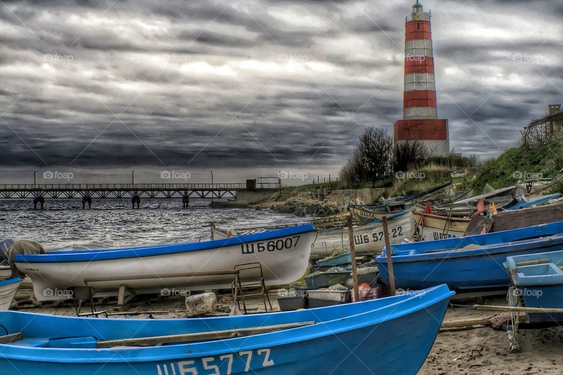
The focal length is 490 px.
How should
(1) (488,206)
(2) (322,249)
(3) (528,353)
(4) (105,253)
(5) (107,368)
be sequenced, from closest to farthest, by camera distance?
(5) (107,368) < (3) (528,353) < (4) (105,253) < (1) (488,206) < (2) (322,249)

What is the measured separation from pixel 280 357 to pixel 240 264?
17.5 feet

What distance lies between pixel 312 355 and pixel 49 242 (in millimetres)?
28124

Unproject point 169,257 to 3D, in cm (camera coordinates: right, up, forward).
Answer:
(-248, -154, 1075)

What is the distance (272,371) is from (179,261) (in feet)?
21.2

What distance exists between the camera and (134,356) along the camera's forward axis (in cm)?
461

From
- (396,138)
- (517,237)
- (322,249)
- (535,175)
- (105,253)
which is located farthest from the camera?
(396,138)

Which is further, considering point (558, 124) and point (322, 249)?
point (558, 124)

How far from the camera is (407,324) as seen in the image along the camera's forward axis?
191 inches

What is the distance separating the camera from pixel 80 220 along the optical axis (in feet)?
162

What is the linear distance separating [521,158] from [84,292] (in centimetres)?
1925

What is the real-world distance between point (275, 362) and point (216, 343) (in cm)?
59

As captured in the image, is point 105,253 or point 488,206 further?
point 488,206

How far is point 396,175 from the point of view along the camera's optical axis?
1628 inches

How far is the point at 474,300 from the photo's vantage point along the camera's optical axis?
28.2 ft

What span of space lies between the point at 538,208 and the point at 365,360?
6854 mm

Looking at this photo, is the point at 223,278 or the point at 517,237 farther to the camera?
the point at 223,278

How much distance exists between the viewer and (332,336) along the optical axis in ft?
15.2

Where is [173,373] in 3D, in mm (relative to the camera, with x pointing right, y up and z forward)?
(-1024, -1759, 4609)

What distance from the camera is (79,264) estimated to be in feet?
36.2

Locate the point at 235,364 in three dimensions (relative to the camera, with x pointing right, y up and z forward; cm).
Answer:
(-44, -167, 462)

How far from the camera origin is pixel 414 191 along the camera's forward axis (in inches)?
1303

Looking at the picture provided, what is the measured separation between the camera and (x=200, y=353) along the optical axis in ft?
14.9
